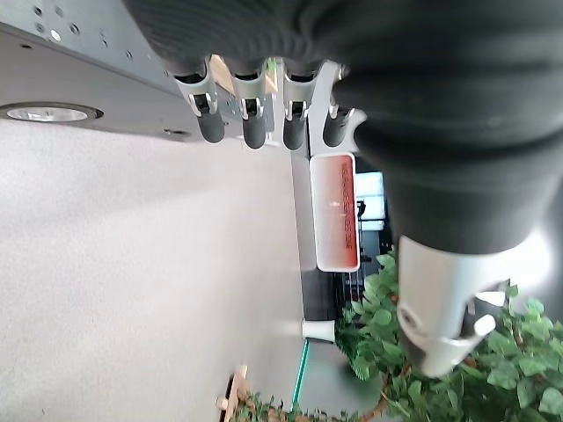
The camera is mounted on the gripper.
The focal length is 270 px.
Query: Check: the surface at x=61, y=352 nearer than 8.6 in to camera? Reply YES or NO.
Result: NO
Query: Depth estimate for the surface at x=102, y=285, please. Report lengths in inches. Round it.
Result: 24
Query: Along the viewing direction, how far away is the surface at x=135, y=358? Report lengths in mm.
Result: 694
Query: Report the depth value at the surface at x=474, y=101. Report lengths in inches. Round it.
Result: 3
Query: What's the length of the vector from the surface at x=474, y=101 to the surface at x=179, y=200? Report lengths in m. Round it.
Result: 0.86
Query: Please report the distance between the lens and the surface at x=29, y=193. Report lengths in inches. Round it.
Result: 19
